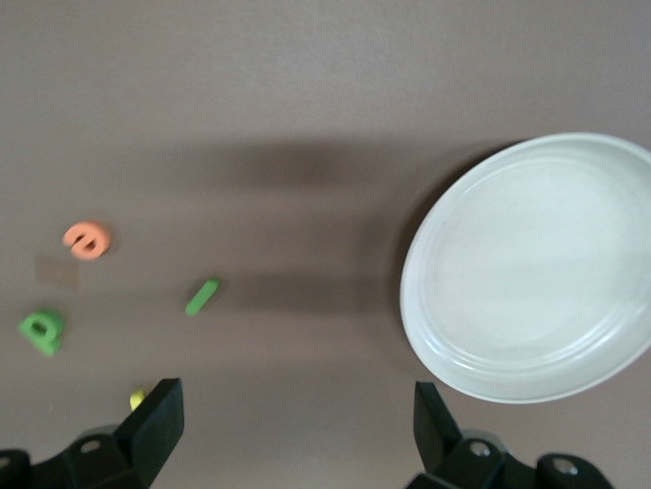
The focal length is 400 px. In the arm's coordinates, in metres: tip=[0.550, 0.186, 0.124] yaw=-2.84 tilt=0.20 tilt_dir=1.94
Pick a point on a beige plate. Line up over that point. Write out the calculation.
Beige plate: pixel (412, 295)
Spot straight below the gripper: (308, 274)
Gap right in the image ~ 0.071 m
Gap up in the image ~ -0.010 m
Image right, in the arm's axes = (cos(yaw), sin(yaw)) = (cos(-2.84), sin(-2.84)) = (-0.955, -0.297)
Image up, in the arm's axes = (-sin(yaw), cos(yaw)) = (0.297, -0.955)
Move = gap right * image right + gap up * image up = 0.071 * (-0.955, -0.297) + (-0.010) * (0.297, -0.955) = (-0.071, -0.012) m
Goal = tip + move = (0.550, 0.186) + (-0.071, -0.012) = (0.479, 0.174) m
Distance to move = sqrt((-0.071)**2 + (-0.012)**2) = 0.072 m
Lined up already (within 0.02 m)? 0.072 >= 0.02, so no
